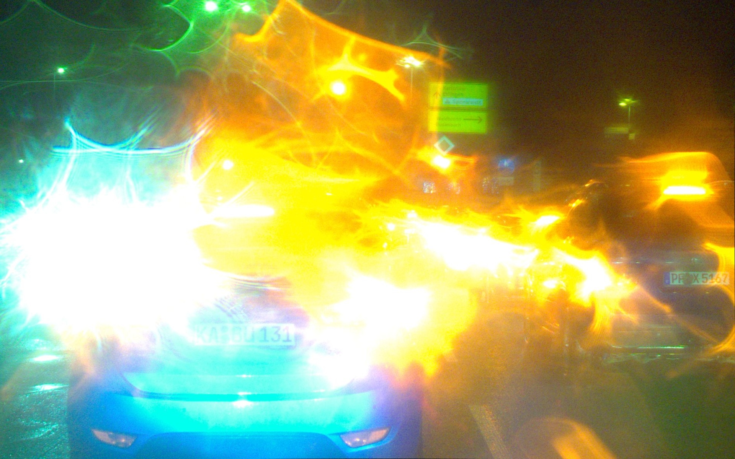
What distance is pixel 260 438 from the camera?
6033mm

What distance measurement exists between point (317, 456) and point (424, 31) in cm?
4493

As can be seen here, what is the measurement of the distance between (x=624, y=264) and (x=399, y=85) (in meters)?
40.5

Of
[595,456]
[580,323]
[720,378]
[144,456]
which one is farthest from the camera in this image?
[580,323]

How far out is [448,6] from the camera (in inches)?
1965

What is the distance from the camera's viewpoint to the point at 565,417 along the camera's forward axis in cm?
968

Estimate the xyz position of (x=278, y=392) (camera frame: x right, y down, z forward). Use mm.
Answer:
(-404, 775, 6099)

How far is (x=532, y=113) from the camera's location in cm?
5025

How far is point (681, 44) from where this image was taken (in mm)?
47839

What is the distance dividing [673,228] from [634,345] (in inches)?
37.4

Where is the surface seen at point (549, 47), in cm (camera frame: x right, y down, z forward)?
(700, -671, 4988)

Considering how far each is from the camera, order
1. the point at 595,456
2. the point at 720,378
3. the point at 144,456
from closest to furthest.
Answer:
the point at 144,456 < the point at 595,456 < the point at 720,378

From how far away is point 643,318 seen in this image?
10198 millimetres

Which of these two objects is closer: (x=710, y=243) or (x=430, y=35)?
(x=710, y=243)

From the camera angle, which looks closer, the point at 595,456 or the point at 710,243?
the point at 595,456

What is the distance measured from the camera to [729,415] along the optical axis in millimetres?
10012

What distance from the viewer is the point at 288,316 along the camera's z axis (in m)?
6.11

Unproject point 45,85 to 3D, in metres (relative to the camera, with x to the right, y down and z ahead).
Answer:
(-3.82, -1.66, 15.69)

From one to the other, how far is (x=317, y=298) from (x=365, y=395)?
1.64 feet

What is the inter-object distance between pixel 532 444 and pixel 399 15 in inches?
1672

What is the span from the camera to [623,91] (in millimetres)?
47994

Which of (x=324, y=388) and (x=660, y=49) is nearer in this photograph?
(x=324, y=388)

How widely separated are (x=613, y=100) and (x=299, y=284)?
144ft
